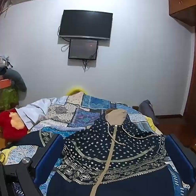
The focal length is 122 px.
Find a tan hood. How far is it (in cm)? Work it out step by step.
Pixel: (115, 115)
Edges: (105, 117), (126, 117)
Apparent size = 126 - 105 = 21 px
Physical size ≈ 13.6 cm
Depth = focal length * physical size / apparent size = 122 * 13.6 / 21 = 79.0 cm
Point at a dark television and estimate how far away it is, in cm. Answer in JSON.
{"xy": [85, 24], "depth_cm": 145.3}
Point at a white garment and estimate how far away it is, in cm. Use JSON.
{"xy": [35, 113], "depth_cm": 75.9}
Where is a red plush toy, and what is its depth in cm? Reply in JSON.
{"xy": [11, 125], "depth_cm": 52.3}
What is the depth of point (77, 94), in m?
1.081
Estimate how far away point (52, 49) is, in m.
1.501
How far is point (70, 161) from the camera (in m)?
0.481
